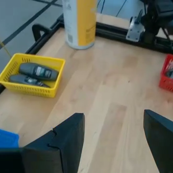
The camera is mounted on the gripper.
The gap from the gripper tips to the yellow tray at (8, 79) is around forty centimetres.
